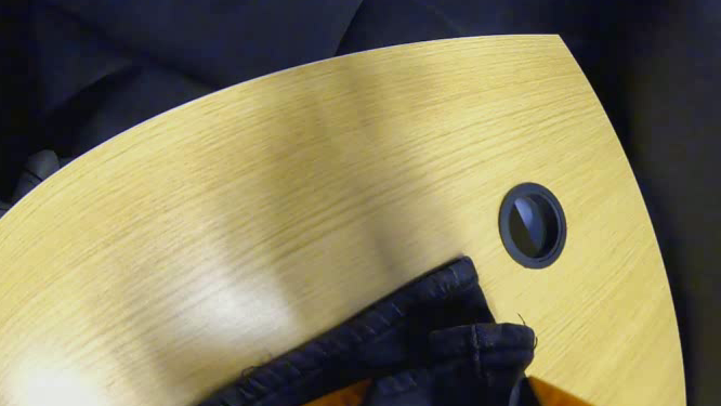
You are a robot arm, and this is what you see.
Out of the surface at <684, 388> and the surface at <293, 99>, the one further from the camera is the surface at <684, 388>.
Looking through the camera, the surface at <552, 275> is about 18.9 cm away.
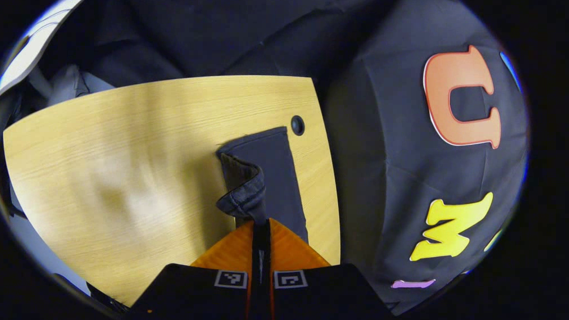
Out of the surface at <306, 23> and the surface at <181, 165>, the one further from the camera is the surface at <306, 23>.
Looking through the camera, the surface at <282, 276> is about 6.8 cm away.
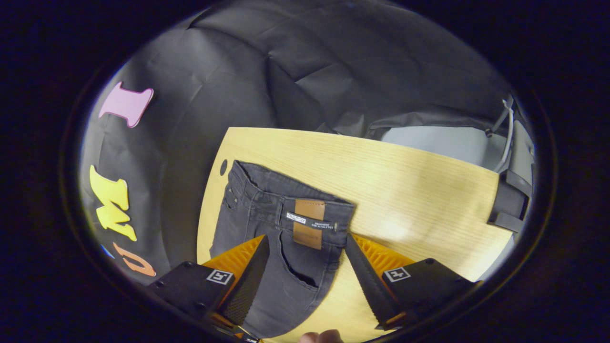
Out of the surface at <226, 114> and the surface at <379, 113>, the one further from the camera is the surface at <379, 113>.
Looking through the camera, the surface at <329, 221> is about 16.1 cm away.
